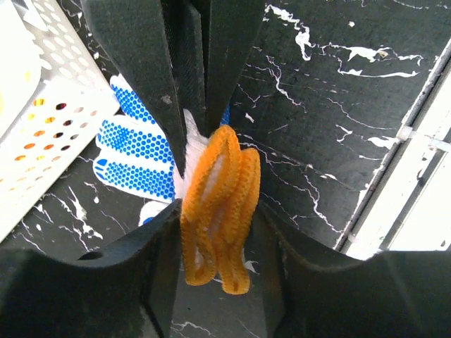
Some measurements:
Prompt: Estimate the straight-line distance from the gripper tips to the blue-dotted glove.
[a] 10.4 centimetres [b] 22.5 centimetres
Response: [a] 10.4 centimetres

